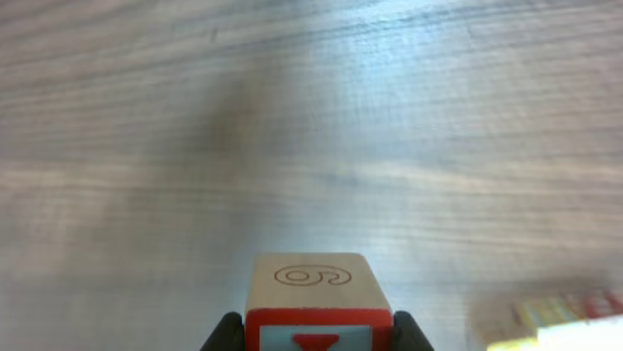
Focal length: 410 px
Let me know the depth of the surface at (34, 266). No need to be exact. 244 millimeters.
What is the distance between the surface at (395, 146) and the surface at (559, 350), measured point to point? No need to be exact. 151 millimeters.
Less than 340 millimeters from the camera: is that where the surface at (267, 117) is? Yes.
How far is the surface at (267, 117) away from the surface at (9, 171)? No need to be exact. 150 millimeters.
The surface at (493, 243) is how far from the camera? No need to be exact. 247 millimeters.
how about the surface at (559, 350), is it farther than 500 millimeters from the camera No.
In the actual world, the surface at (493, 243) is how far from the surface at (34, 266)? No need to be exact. 277 millimeters.
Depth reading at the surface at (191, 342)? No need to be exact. 259 millimeters.
